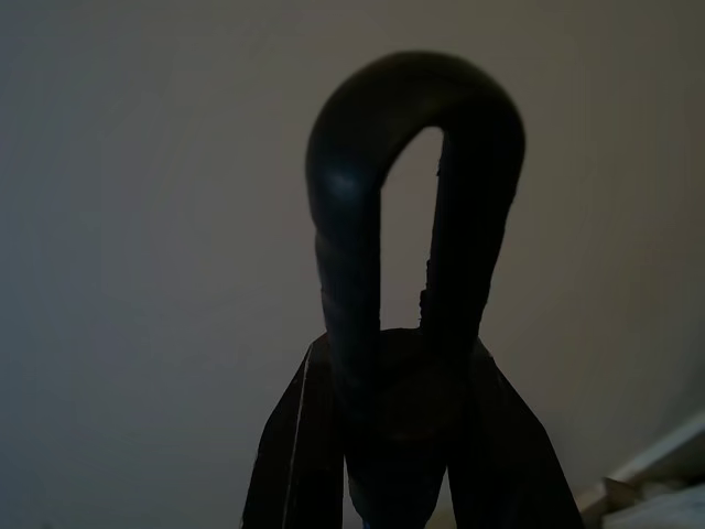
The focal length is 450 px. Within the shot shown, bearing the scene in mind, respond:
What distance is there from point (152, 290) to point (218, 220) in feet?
0.28

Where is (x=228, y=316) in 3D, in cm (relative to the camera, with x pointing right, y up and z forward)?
(-10.5, -4.9, 38.2)

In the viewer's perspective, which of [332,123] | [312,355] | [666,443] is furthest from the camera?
[666,443]

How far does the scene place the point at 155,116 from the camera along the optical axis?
30.5cm

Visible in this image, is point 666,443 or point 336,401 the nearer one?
point 336,401

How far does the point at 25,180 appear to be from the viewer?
0.31 meters

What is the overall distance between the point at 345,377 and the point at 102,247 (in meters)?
0.33

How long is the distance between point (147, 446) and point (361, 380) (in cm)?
44.7

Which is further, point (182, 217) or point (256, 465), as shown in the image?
point (182, 217)

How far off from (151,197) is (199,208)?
0.115 ft

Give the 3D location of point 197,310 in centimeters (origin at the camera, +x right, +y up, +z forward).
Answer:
(-13.0, -4.3, 37.7)

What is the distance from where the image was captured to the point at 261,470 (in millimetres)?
65

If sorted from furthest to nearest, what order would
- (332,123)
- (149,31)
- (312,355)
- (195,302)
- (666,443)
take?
(666,443) > (195,302) > (149,31) > (312,355) > (332,123)

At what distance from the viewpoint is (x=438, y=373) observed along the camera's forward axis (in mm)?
75

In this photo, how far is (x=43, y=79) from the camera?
283 millimetres

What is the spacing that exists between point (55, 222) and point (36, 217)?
0.01m

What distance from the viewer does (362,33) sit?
0.30 m

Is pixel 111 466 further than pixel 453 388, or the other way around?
pixel 111 466

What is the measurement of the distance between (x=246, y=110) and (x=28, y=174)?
15.8cm

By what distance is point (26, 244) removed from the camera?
13.14 inches

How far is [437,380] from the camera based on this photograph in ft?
0.24

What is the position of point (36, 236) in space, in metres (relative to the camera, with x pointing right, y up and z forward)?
(-0.235, 0.017, 0.332)

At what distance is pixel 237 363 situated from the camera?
40.3 centimetres
